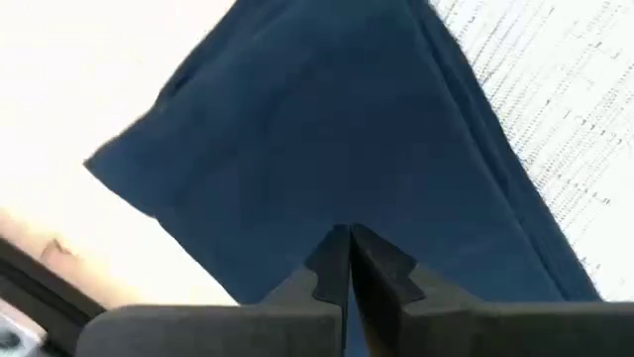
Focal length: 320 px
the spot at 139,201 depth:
13.6 centimeters
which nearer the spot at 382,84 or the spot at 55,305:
the spot at 382,84
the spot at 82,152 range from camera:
12.9 centimeters
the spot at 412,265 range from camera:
7.3 centimeters
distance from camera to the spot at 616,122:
11.7 centimeters
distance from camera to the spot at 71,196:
13.6 centimeters
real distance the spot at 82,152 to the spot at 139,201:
2.9 centimeters
